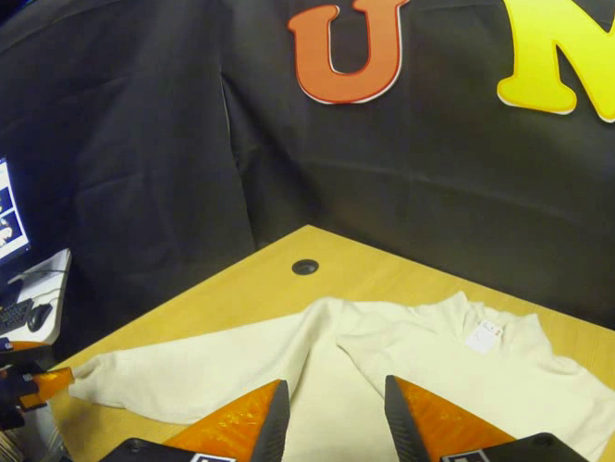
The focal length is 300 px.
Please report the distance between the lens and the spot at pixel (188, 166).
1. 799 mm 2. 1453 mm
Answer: 1
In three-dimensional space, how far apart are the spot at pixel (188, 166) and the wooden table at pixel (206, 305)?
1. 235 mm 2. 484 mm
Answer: 2
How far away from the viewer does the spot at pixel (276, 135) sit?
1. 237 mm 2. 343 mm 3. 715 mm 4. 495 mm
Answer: 3
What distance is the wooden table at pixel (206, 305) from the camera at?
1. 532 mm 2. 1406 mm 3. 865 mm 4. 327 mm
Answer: 1
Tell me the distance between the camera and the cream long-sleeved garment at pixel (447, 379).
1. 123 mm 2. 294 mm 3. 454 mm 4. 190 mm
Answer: 2
